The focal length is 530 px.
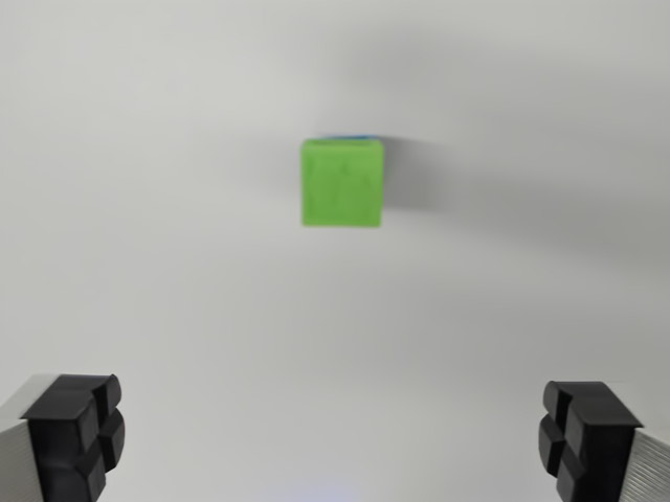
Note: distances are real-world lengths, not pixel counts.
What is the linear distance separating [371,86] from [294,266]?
6.64 inches

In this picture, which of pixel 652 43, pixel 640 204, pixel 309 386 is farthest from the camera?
pixel 309 386

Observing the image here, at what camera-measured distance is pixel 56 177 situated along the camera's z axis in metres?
0.459

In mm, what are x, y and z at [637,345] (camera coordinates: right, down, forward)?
(273, 87, 497)

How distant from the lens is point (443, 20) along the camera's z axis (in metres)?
0.420

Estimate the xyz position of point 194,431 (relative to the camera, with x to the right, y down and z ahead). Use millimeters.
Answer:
(-148, 177, 529)

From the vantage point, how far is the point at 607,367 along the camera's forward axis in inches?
19.83

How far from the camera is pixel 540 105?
43.7cm

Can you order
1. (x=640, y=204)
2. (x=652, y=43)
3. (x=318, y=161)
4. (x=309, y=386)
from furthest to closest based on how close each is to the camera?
(x=309, y=386)
(x=640, y=204)
(x=652, y=43)
(x=318, y=161)

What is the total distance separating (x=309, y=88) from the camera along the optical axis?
0.436 metres

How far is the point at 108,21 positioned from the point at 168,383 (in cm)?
32.3

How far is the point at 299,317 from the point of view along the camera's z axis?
493 millimetres

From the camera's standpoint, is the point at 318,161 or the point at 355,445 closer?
the point at 318,161

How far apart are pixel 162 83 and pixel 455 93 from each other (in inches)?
9.44

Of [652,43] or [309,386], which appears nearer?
[652,43]

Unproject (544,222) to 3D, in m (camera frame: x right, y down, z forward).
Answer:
(0.176, -0.027, 0.464)

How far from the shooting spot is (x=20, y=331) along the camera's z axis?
50.0 cm

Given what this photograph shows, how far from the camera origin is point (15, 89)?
43.9 centimetres

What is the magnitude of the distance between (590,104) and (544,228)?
4.25 inches

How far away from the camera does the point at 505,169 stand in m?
0.452

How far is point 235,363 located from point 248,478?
130 millimetres

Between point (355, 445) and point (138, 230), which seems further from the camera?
point (355, 445)

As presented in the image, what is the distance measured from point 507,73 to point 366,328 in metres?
0.251
